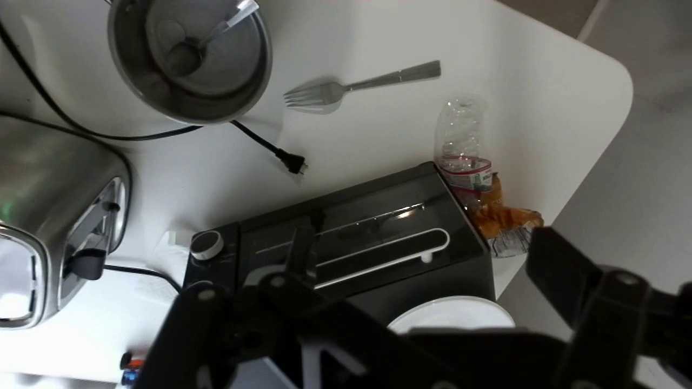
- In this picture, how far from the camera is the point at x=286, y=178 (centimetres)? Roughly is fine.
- ~57 centimetres
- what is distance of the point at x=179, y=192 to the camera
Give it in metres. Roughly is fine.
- ~0.56 metres
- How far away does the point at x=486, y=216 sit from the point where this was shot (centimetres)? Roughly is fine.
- ~58 centimetres
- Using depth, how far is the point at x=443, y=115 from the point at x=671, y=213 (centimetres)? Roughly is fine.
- ~73 centimetres
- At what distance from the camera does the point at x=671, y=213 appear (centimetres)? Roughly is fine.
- ~92 centimetres
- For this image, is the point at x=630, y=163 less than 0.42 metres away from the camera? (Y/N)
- N
